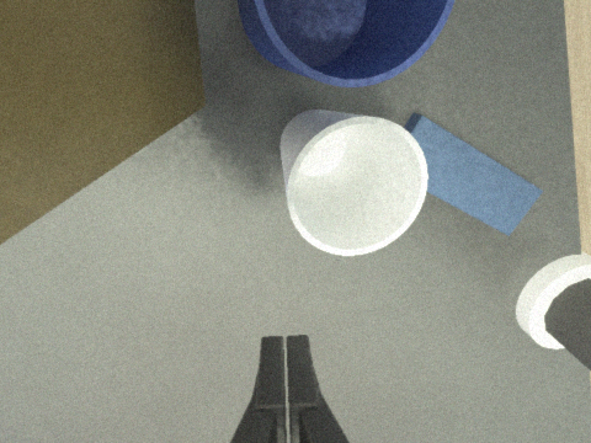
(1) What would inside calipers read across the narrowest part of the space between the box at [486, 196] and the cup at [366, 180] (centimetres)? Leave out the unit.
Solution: 2.5
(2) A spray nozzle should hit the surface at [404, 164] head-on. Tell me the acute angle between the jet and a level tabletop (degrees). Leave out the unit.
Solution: 6
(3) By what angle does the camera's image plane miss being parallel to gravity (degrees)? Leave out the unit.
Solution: 64
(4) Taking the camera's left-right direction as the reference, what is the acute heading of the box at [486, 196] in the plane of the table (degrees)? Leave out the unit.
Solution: 29
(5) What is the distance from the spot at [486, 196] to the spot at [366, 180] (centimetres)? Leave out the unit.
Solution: 11.2
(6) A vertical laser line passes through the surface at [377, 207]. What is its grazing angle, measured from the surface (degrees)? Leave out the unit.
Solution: 6
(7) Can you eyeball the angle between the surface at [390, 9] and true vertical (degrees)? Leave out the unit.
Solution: 0
